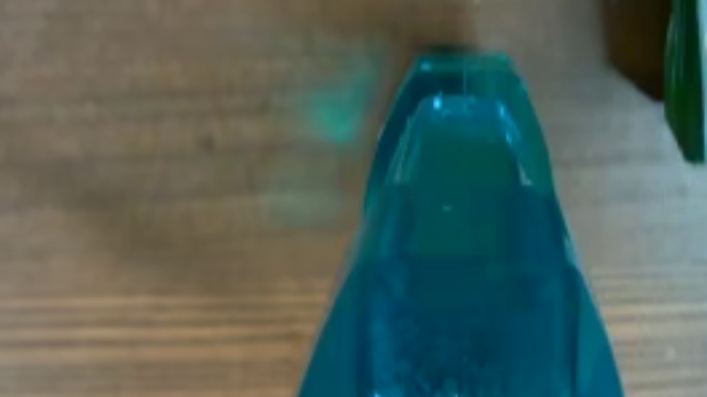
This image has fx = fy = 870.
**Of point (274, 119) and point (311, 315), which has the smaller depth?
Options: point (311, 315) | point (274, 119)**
point (274, 119)

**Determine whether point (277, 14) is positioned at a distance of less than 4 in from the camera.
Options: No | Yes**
No

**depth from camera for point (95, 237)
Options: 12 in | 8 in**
8 in

